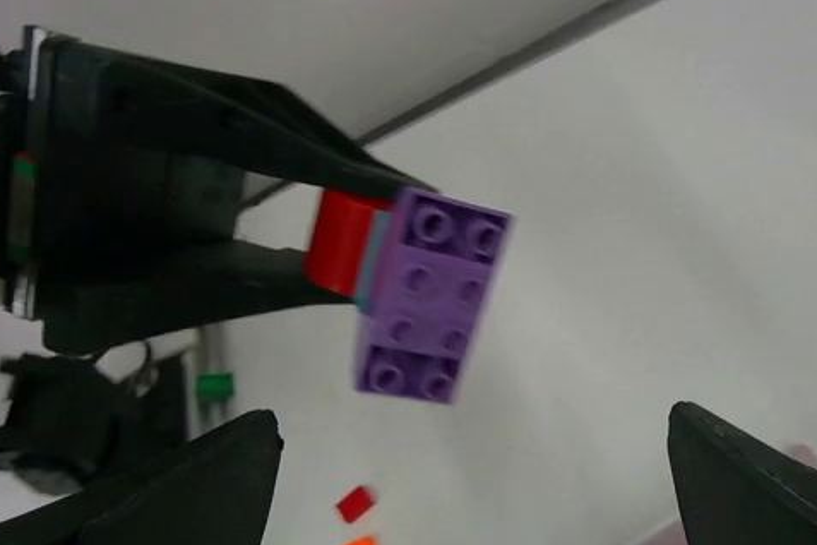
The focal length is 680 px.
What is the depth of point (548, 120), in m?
0.598
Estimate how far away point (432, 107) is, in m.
0.738
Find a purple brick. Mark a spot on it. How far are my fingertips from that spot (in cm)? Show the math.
Where the fingertips would meet: at (473, 421), depth ≈ 14.9 cm
Purple brick: at (442, 244), depth ≈ 19.3 cm
Ahead = object depth - fingertip depth = 19.3 - 14.9 = 4.4 cm
Right of the fingertips ≈ -1.0 cm
Down from the fingertips ≈ -4.5 cm
Distance = sqrt(ahead^2 + right^2 + down^2) = sqrt(4.4^2 + (-1.0)^2 + (-4.5)^2) = 6.4 cm
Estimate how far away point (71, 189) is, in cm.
18.5
